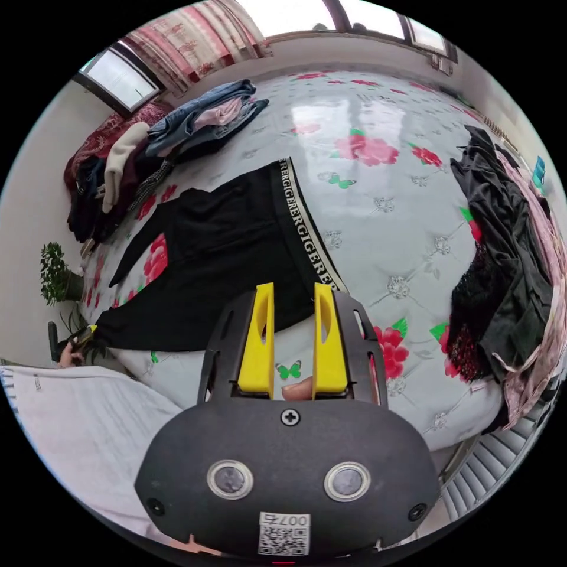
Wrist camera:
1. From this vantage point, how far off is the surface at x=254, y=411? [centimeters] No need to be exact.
5 centimeters
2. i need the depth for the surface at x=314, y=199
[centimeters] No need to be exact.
25 centimeters
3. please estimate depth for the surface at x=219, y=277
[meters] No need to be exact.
0.27 meters
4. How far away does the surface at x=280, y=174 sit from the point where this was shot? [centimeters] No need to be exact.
28 centimeters
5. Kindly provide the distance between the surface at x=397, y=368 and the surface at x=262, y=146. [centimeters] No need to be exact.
54 centimeters
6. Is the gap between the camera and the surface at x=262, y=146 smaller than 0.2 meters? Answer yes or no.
No
